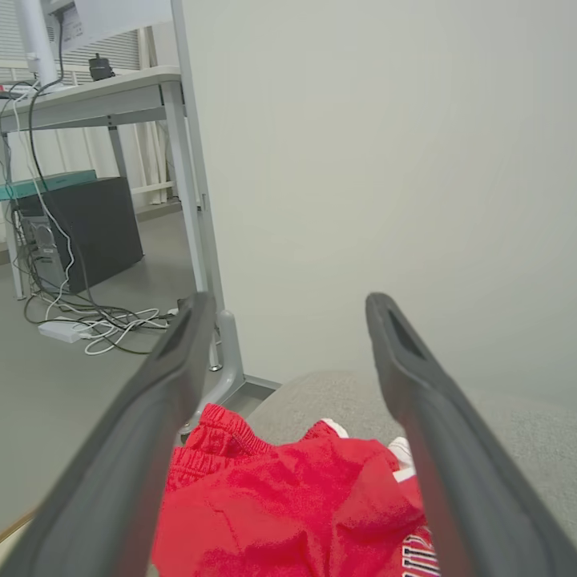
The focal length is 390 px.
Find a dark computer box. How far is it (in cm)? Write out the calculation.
Position in the image: (90, 207)
Edges: (69, 185), (93, 284)
Size in pixels = sqrt((93 - 69)^2 + (284 - 185)^2) = 102 px
Real size: about 44.7 cm
Distance = focal length * real size / size in pixels = 390 * 44.7 / 102 = 170.9 cm
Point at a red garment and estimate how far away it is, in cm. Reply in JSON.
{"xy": [290, 510], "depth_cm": 24.8}
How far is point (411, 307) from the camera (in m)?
0.684
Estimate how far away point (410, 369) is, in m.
0.077
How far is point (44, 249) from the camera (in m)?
1.668
